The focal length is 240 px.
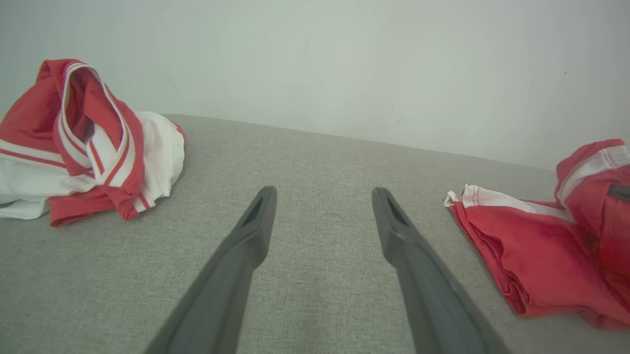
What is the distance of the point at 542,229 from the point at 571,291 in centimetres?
6.6

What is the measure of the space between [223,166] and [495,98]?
2.253 ft

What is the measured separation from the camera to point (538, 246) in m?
0.219

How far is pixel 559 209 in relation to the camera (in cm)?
25.2

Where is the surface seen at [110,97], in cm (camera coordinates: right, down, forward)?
(-18.5, -8.2, 20.7)

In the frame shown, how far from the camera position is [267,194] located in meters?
0.100

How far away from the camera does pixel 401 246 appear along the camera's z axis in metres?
0.078

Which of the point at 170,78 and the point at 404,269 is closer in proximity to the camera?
the point at 404,269

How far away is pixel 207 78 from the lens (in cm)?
56.3

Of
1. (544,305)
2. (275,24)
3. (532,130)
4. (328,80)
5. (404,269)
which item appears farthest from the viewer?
(532,130)

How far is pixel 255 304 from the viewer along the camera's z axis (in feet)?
0.567

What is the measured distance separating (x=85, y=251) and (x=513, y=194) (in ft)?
1.701

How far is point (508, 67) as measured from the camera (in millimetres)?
557

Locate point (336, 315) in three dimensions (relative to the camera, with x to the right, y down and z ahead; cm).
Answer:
(1.7, 9.6, 17.5)

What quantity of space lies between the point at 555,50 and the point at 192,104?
905mm

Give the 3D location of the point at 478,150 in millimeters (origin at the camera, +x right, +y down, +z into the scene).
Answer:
(473, -106, 674)

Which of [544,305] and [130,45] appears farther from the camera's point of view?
[130,45]

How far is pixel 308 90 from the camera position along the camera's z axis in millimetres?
582

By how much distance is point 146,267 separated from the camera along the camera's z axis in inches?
7.16

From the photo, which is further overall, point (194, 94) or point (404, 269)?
point (194, 94)

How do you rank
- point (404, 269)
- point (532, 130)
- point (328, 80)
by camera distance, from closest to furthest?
point (404, 269), point (328, 80), point (532, 130)

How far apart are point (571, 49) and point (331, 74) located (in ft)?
1.940

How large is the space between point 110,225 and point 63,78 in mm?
133
